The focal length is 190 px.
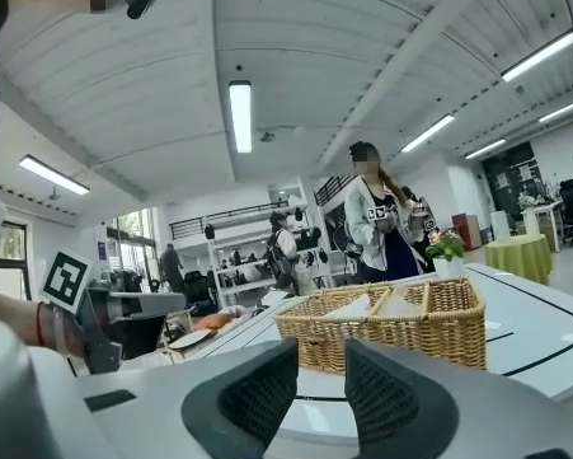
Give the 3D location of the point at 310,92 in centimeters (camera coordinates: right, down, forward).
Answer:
(25.7, -180.2, 223.3)

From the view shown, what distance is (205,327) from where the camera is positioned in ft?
8.030

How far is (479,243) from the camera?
3.488m

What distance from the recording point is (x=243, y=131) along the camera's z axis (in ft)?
7.372

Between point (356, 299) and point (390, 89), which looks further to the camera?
point (390, 89)

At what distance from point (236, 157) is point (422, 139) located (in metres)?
3.353

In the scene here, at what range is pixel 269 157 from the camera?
3753 millimetres

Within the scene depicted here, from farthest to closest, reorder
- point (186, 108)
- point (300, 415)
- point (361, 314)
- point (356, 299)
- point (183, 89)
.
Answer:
point (186, 108) > point (183, 89) > point (356, 299) > point (361, 314) > point (300, 415)

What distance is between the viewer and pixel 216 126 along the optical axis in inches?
92.44

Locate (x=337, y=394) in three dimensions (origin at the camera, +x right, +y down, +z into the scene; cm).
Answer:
(5.8, 21.3, 19.0)

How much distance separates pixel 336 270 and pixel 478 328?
11.640ft

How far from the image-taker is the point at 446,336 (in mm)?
137

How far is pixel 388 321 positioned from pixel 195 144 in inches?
130.39

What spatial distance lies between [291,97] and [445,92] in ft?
8.051

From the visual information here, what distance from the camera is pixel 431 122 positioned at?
2.921 m

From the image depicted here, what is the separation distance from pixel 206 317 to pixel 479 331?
3302 millimetres

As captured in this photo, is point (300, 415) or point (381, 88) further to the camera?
point (381, 88)

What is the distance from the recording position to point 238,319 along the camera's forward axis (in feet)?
8.698

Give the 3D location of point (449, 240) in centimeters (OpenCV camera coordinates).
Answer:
(45.7, 2.5, 42.5)

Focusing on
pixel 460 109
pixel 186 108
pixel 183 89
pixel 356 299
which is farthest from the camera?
pixel 460 109

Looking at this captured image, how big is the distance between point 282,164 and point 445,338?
4296mm

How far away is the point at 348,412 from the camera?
15.4 cm

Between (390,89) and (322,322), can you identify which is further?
(390,89)
